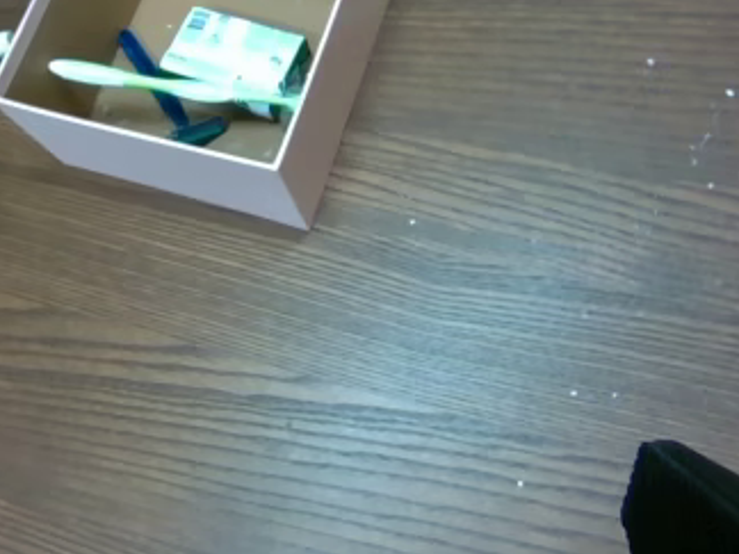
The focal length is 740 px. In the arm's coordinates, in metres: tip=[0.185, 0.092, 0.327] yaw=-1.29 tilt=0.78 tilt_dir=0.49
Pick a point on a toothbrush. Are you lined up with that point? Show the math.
Toothbrush: pixel (74, 69)
Where the gripper would land, going straight down: (386, 475)
Offset right in the picture ≈ -0.183 m
Offset up in the picture ≈ 0.243 m
Picture right, in the arm's axes = (cos(yaw), sin(yaw)) = (cos(-1.29), sin(-1.29)) = (0.277, -0.961)
Picture up, in the arm's axes = (-sin(yaw), cos(yaw)) = (0.961, 0.277)
Move = offset right × picture right + offset up × picture up = -0.183 × (0.277, -0.961) + 0.243 × (0.961, 0.277) = (0.183, 0.243) m
Target = tip + move = (0.185, 0.092) + (0.183, 0.243) = (0.368, 0.335) m
Length of the move = √(0.183² + 0.243²) = 0.304 m
Lined up (within 0.02 m)? 0.304 ≥ 0.02, so no
